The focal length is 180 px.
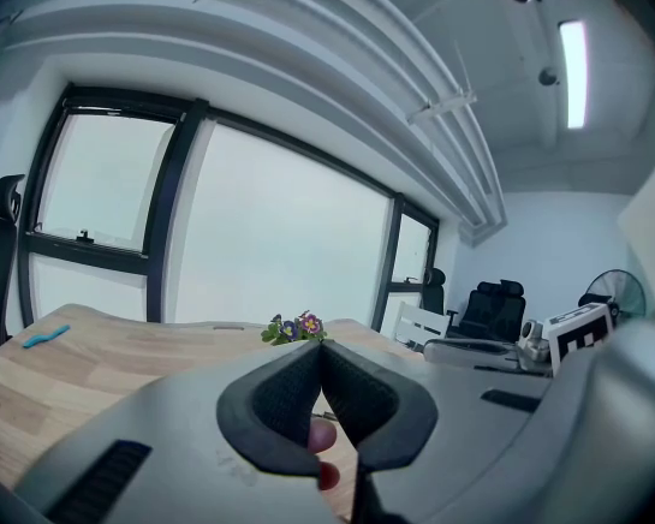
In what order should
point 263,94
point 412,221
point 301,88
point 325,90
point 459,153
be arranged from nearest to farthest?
point 263,94
point 301,88
point 325,90
point 459,153
point 412,221

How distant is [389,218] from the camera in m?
1.605

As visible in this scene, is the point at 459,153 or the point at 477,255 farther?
the point at 477,255

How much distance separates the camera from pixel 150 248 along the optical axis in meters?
0.626

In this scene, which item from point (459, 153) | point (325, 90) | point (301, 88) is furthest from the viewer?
point (459, 153)

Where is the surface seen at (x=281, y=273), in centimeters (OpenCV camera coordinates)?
(-29.3, 7.5, 114.0)

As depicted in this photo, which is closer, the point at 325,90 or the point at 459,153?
the point at 325,90

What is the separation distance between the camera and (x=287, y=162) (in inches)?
41.38

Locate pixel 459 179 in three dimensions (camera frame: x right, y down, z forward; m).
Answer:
(1.260, -0.759, 1.422)

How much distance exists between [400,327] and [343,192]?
1.084 m

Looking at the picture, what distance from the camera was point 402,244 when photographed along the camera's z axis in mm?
1761

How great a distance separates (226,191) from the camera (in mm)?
884

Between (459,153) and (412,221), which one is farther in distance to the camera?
(412,221)

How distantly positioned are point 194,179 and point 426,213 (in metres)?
2.146

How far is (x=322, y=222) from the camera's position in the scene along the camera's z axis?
125.8 centimetres

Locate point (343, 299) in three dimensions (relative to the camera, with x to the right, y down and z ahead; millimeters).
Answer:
(128, 309, 1461)

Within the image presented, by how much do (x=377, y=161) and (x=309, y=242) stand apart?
72.5 centimetres

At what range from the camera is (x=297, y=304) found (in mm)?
1236

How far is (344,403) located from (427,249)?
2361 mm

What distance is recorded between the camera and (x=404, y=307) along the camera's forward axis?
4.138 feet

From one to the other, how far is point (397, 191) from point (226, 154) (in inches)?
55.63

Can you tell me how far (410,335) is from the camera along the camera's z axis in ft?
3.854

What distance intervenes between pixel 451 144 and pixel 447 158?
0.589 ft
